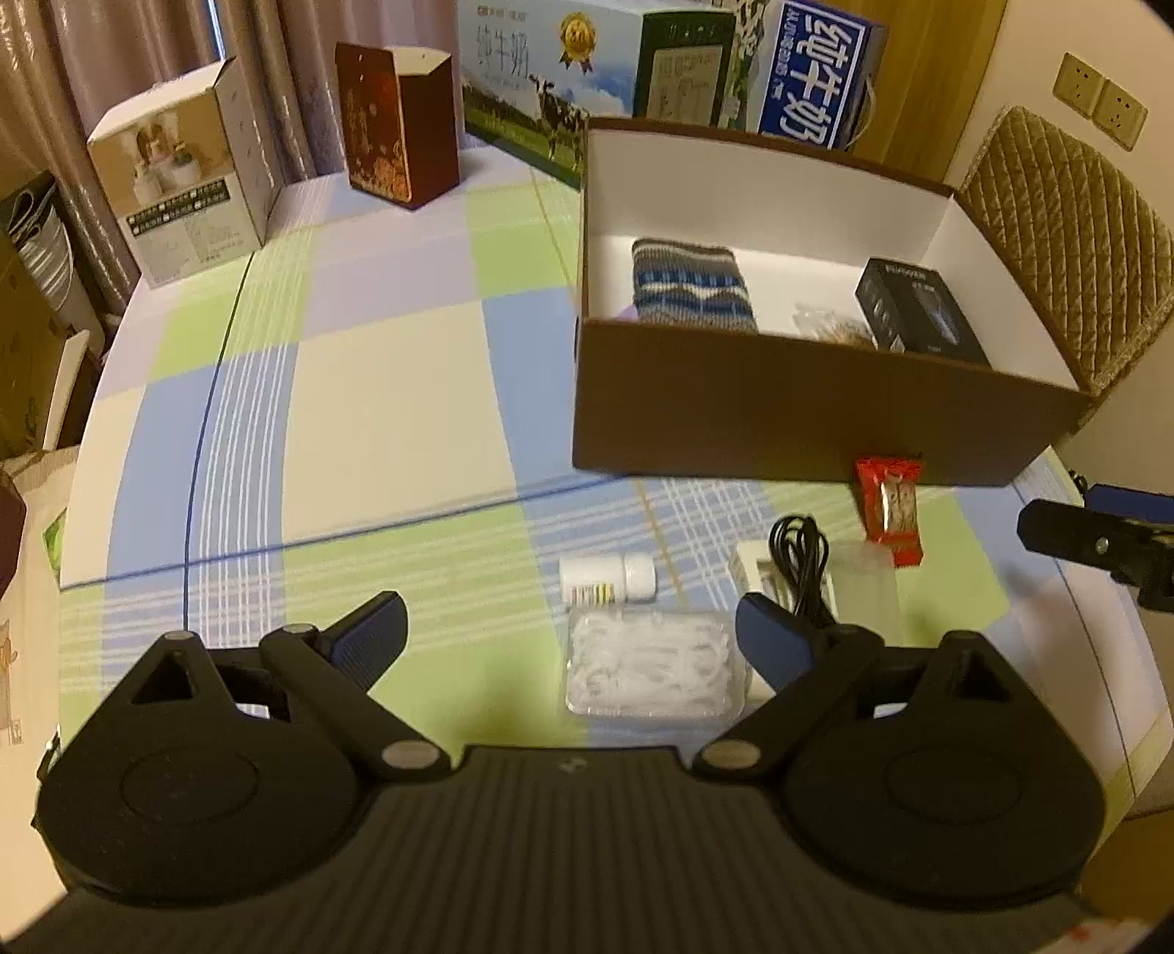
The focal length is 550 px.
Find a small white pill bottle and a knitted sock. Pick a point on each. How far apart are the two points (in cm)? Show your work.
Small white pill bottle: at (613, 577), depth: about 26.4 cm
Knitted sock: at (682, 282), depth: about 37.9 cm
Gap across the image: about 19.8 cm
Depth gap = 37.9 - 26.4 = 11.5 cm
Straight-line distance = sqrt(gap across the image^2 + depth gap^2) = sqrt(19.8^2 + 11.5^2) = 22.9 cm
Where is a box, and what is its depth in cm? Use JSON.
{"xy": [666, 398], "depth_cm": 26.1}
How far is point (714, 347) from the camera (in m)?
0.230
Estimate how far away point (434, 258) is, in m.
0.428
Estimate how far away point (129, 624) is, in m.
0.247
